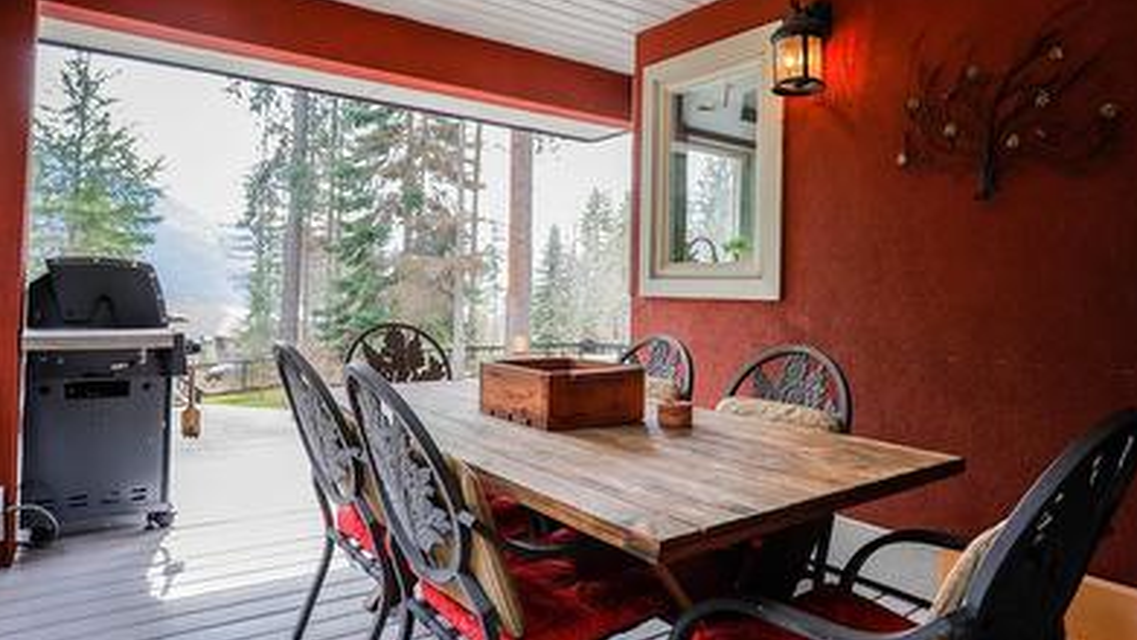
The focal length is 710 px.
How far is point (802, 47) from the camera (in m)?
2.951
